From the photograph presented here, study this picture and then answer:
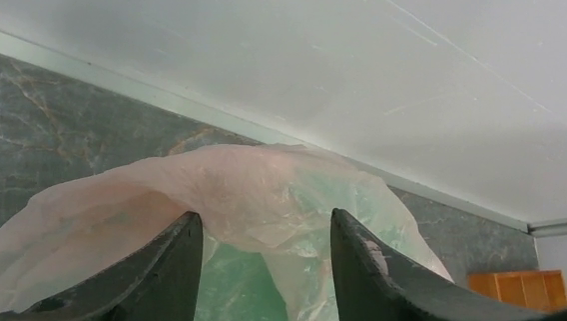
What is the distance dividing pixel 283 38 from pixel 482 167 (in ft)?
1.379

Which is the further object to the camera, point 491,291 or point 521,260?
point 521,260

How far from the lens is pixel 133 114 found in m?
0.434

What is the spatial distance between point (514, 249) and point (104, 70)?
804mm

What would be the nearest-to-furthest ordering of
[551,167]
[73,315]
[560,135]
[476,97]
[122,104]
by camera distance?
[73,315] → [122,104] → [476,97] → [560,135] → [551,167]

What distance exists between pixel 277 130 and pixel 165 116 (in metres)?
0.147

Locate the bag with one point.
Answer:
(240, 179)

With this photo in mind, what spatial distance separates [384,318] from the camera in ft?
0.260

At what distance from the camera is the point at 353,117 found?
52.5 cm

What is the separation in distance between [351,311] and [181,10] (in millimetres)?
311

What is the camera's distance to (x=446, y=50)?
39.5 centimetres

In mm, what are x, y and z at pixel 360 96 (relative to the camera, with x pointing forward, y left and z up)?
(477, -84, 70)

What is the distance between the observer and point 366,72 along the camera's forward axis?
1.426 ft

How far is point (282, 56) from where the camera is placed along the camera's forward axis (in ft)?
1.352

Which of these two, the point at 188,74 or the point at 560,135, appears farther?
the point at 560,135

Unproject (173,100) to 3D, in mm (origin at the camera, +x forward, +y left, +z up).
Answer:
(466, 120, 65)

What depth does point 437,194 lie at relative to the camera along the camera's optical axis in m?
0.734

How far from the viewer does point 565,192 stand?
745 millimetres
